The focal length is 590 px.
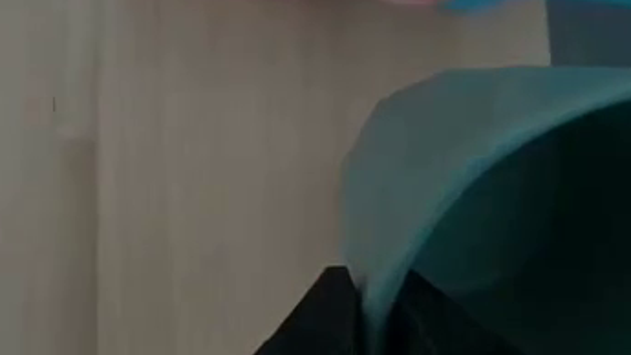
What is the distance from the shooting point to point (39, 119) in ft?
1.11

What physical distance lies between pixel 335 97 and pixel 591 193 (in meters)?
0.12

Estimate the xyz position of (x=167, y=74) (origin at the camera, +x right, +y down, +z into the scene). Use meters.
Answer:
(-0.055, -0.038, 0.220)

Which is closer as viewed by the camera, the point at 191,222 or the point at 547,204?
the point at 547,204

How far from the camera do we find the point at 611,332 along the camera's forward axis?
5.67 inches

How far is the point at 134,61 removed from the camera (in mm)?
217

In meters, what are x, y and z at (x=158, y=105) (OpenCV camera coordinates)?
(-0.057, -0.026, 0.217)

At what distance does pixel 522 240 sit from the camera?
0.16 m

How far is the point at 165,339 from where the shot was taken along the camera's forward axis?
0.20 metres

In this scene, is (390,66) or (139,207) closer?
(139,207)

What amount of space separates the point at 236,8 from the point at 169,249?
97mm

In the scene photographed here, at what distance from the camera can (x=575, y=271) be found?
0.511 feet

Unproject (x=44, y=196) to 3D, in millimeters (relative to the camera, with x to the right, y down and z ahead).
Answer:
(-153, 11, 333)

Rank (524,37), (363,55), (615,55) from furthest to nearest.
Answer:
(615,55), (524,37), (363,55)

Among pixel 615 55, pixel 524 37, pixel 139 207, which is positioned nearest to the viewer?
pixel 139 207

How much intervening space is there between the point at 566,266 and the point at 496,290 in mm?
19

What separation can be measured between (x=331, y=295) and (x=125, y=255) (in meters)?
0.13

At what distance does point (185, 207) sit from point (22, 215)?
0.16 meters

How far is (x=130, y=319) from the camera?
7.95 inches

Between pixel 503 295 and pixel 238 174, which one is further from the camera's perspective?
pixel 238 174

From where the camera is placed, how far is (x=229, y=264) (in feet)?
0.71

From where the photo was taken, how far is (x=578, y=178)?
0.15 metres

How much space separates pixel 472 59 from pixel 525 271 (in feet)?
0.42
